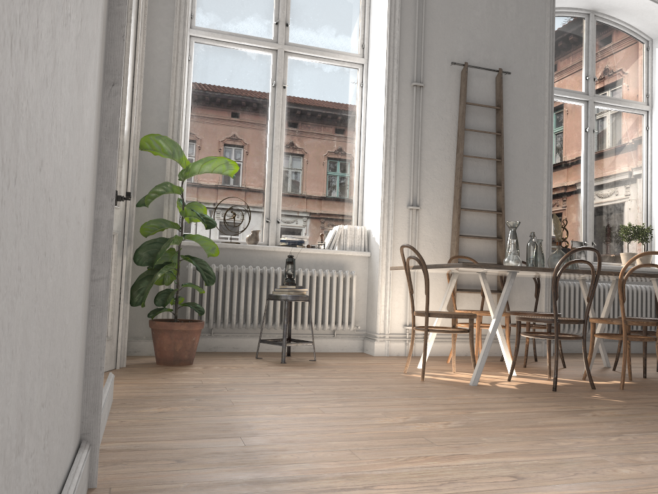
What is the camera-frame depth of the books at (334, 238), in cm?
540.5
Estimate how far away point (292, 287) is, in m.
4.67
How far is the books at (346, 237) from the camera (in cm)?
543.3
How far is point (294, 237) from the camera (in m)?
5.28
